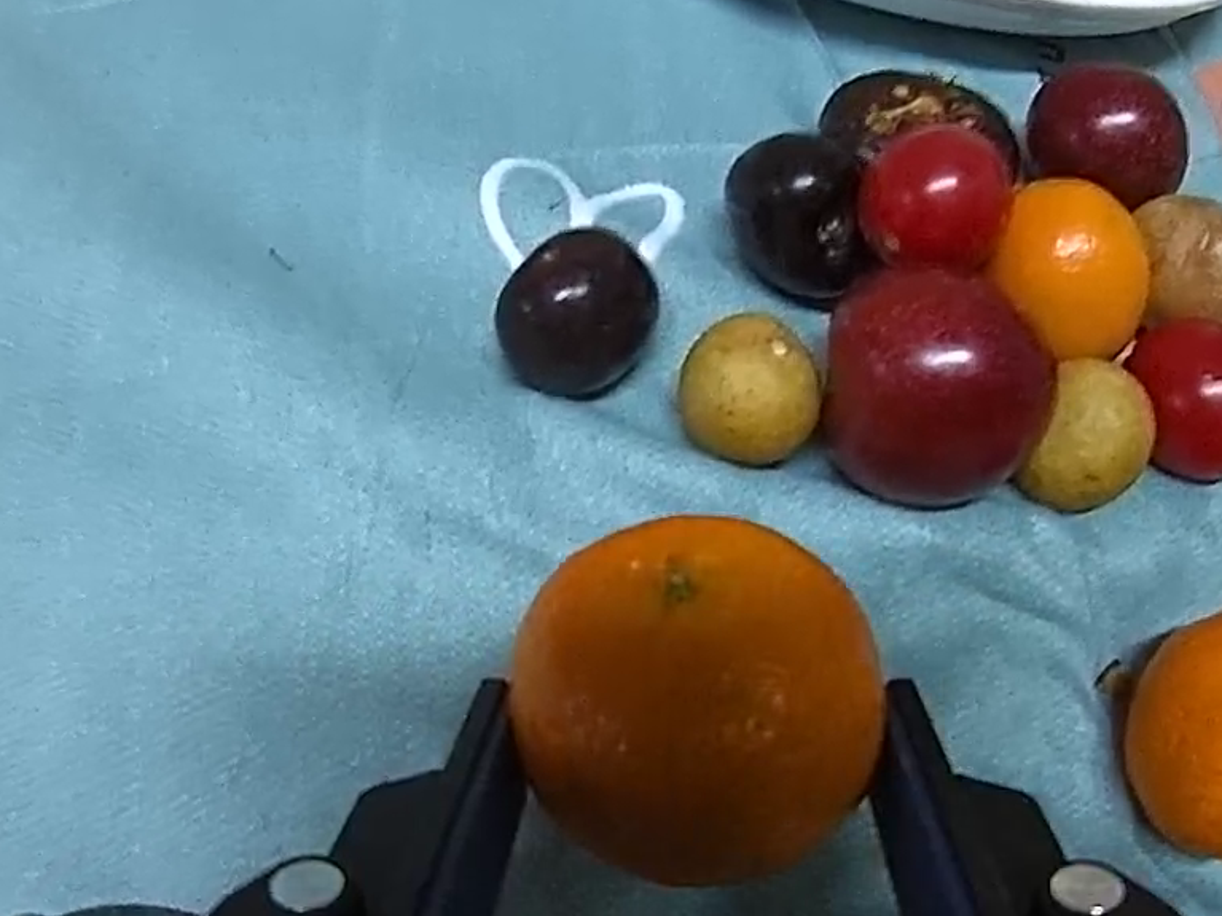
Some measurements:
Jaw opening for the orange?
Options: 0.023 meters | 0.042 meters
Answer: 0.042 meters
